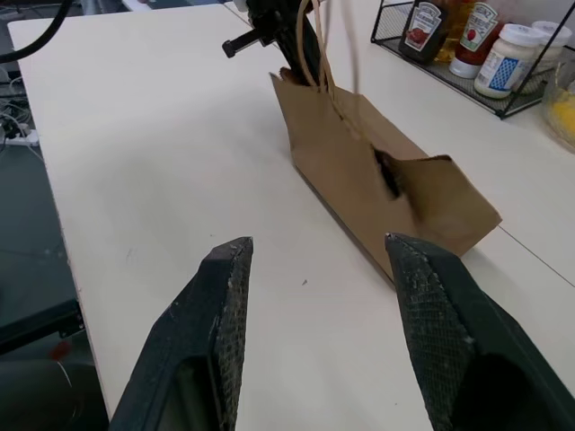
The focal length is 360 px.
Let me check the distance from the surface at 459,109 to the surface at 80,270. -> 56.1 cm.
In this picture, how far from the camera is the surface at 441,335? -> 6.8 cm.
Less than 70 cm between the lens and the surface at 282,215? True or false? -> True.
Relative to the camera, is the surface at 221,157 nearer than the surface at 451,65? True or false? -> True.
